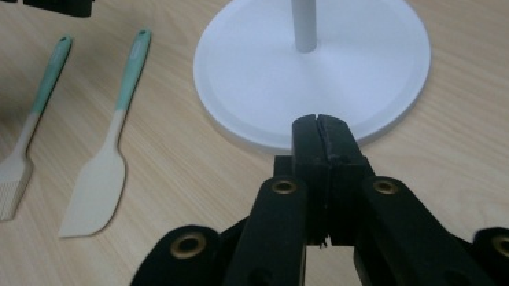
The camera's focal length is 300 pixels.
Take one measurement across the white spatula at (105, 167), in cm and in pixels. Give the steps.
Real size ≈ 18.7 cm
Endpoints: (81, 236), (149, 44)
Apparent size = √((149 − 81)² + (236 − 44)²) = 204 px
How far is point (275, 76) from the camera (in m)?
0.252
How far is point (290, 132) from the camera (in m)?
0.222
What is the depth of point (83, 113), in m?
0.272
